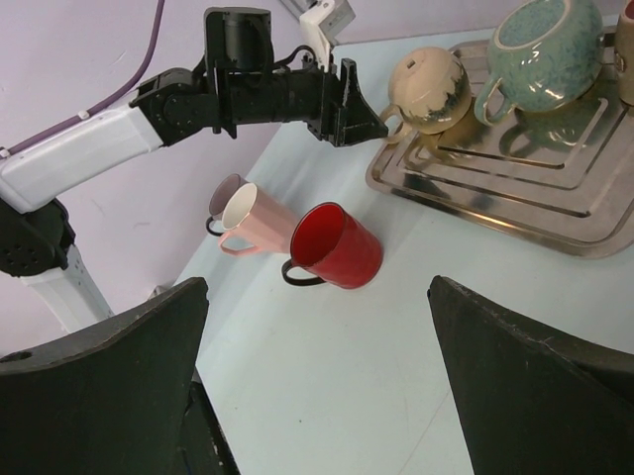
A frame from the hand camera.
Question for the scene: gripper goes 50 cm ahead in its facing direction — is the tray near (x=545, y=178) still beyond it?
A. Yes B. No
B. No

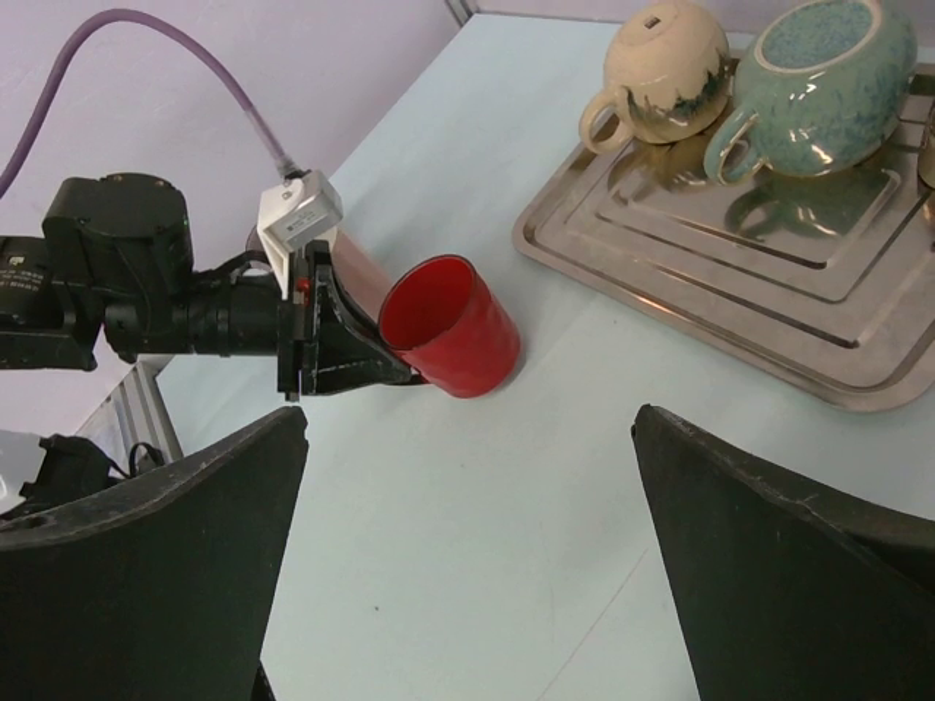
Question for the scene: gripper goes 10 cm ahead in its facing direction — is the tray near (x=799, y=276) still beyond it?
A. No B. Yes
B. Yes

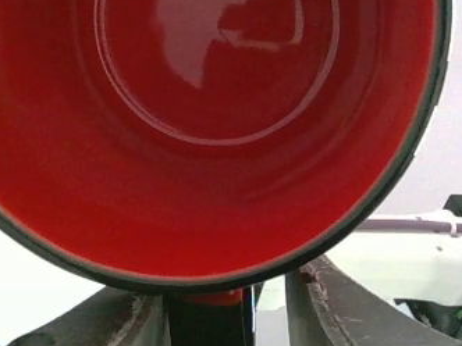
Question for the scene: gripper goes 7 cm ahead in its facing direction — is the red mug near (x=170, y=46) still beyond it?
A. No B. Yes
A. No

